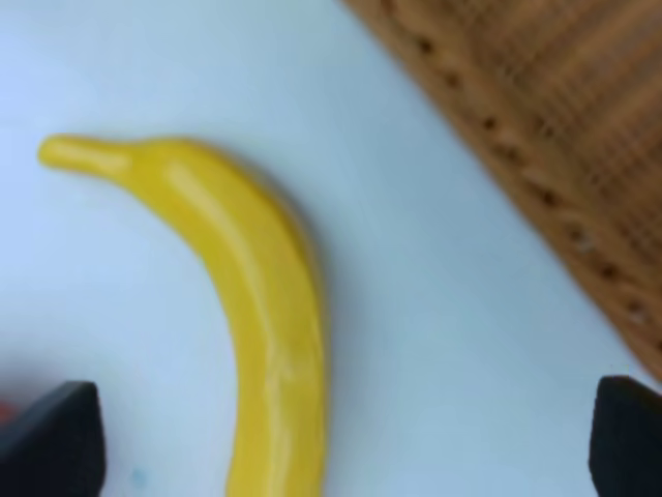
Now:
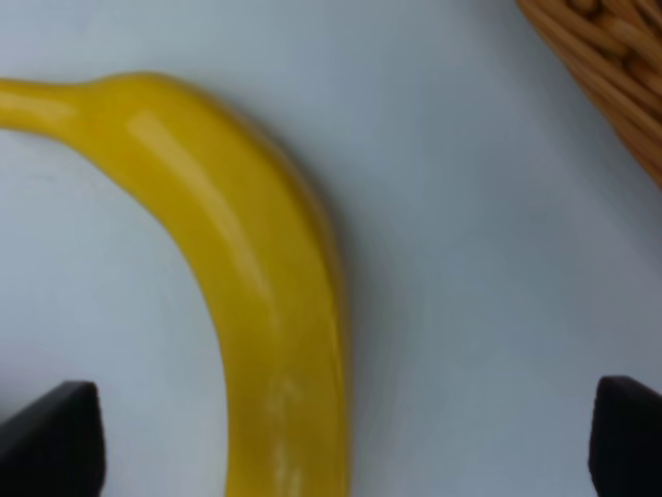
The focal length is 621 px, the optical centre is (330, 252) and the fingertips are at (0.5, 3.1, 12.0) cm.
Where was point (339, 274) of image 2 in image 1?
[321, 285]
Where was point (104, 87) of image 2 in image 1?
[149, 147]
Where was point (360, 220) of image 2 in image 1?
[339, 244]
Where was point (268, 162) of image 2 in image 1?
[270, 204]
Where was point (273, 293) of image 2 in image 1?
[272, 298]
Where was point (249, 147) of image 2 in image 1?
[256, 193]
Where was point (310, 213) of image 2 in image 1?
[300, 241]
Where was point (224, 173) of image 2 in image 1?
[238, 212]
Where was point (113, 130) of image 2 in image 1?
[156, 179]
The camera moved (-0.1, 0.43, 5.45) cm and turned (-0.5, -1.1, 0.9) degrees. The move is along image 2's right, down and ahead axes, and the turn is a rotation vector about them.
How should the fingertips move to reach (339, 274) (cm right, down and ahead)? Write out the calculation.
Match in image 1: (321, 285)
Lens distortion: small
Corrected for the turn = (321, 285) rotated by (0.5, 1.1, -0.9) degrees = (333, 280)
Disparity in x = 333 - 339 = -6 px, too small to triangulate
Depth ≈ 15.9 cm
Right of the camera = (x - centre x) × depth / focal length = (339 - 330) × 15.9 / 621 = 0.2 cm
Down from the camera = (y - centre y) × depth / focal length = (274 - 252) × 15.9 / 621 = 0.6 cm
From the fingertips = (right, down, depth) - fingertips = (0.2, 0.6, 15.9) - (0.5, 3.1, 12.0) = (-0.3, -2.5, 3.9) cm
Between the fingers? no
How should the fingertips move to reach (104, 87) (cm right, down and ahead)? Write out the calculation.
Match in image 1: (149, 147)
Lens distortion: small
Corrected for the turn = (149, 147) rotated by (0.5, 1.1, -0.9) degrees = (160, 145)
Disparity in y = 145 - 87 = 58 px
Pixels from centre = 145 - 252 = -107 px
Depth = (focal length × move down - pixels from centre × move ahead) / disparity = (621 × 0.43 - (-107) × 5.45) / 58 = (267.03 - (-583.15)) / 58 = 850.18 / 58 = 14.7 cm
Right of the camera = (x - centre x) × depth / focal length = (104 - 330) × 14.7 / 621 = -5.3 cm
Down from the camera = (y - centre y) × depth / focal length = (87 - 252) × 14.7 / 621 = -3.9 cm
From the fingertips = (right, down, depth) - fingertips = (-5.3, -3.9, 14.7) - (0.5, 3.1, 12.0) = (-5.8, -7.0, 2.7) cm
Between the fingers? no
